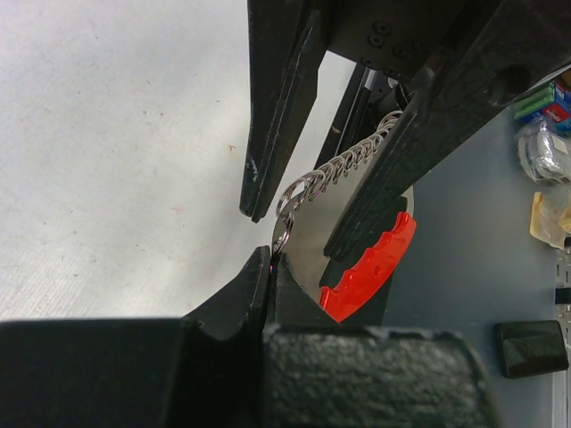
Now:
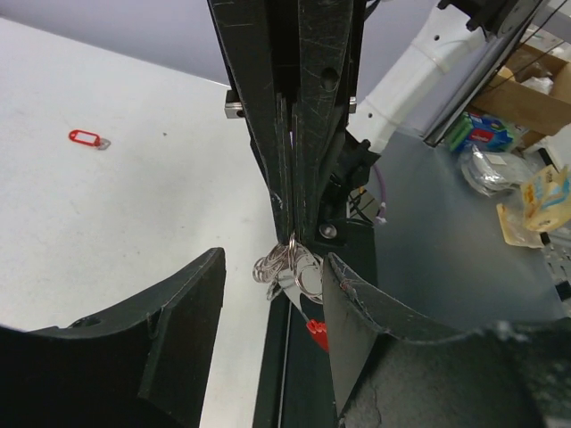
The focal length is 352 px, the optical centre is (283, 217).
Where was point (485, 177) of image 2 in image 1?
[541, 160]
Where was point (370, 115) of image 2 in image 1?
hidden
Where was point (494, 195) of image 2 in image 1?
[539, 182]
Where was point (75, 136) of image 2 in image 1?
out of view
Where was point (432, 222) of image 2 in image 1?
[471, 188]
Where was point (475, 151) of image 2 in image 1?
[543, 128]
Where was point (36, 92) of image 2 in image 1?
out of view
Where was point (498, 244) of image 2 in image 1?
[521, 231]
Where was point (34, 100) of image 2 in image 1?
out of view
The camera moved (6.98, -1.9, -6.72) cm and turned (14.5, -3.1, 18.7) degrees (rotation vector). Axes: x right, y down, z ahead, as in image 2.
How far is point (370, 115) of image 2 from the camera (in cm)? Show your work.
Match in image 1: hidden, so can't triangulate
Estimated depth ≈ 48.3 cm
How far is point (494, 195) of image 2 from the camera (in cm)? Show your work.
Match in image 1: (539, 182)
Lens distortion: small
Without the rotation = (539, 182) rotated by (-14.5, 3.1, -18.7) degrees = (552, 185)
Parallax in x = 552 - 494 = 58 px
Pixels from centre = 552 - 283 = 269 px
Depth = (focal length · move right - pixels from centre · move ahead) / parallax = (352 · 6.98 - 269 · (-6.72)) / 58 = (2456.96 - (-1807.68)) / 58 = 4264.64 / 58 = 73.5 cm
